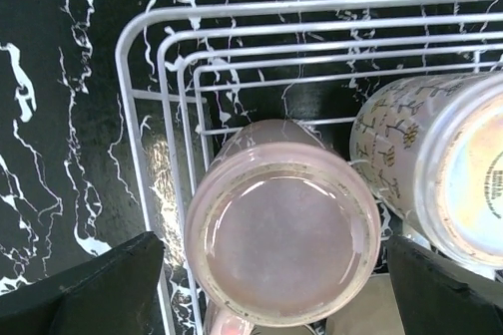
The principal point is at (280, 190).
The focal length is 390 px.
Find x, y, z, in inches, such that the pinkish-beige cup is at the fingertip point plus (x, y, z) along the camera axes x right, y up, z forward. (0.1, 0.0, 0.5)
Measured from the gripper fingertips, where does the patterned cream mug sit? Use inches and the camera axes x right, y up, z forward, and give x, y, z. (3.2, 1.2, 0.2)
